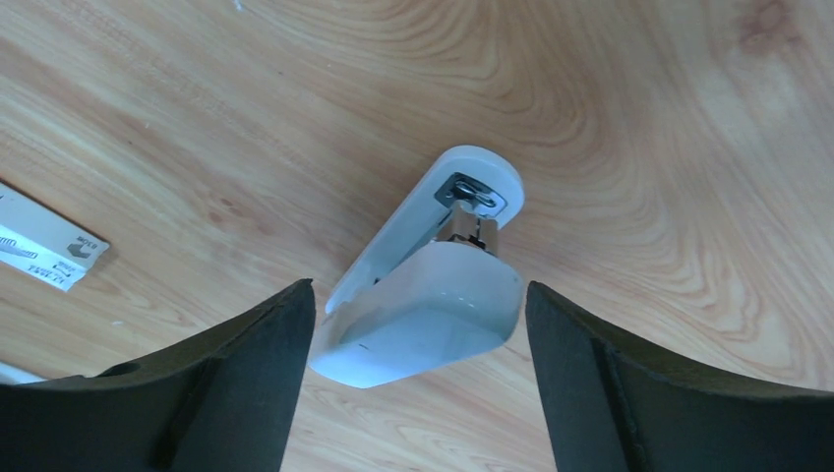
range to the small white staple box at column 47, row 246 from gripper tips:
150 millimetres.
